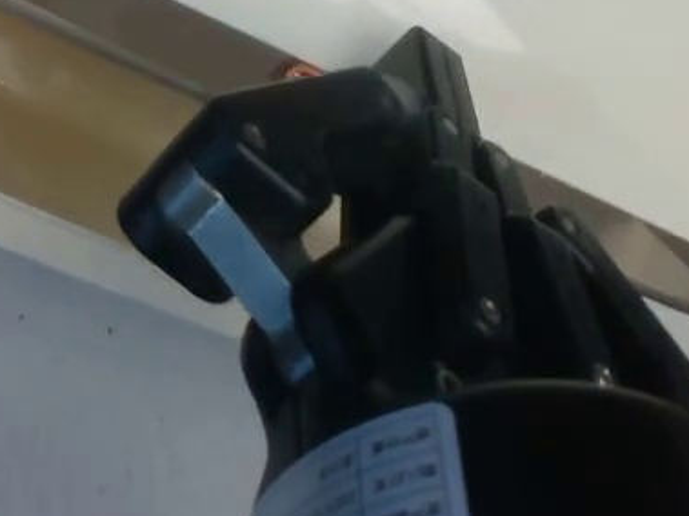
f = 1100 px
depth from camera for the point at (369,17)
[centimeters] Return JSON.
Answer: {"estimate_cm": 27.0}
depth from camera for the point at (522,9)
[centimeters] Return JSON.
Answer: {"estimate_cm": 28.4}
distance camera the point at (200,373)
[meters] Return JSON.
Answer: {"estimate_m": 0.580}
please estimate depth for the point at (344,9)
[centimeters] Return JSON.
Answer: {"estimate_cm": 26.8}
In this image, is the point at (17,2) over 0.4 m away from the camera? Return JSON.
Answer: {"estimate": false}
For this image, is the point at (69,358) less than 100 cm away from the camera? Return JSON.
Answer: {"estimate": true}
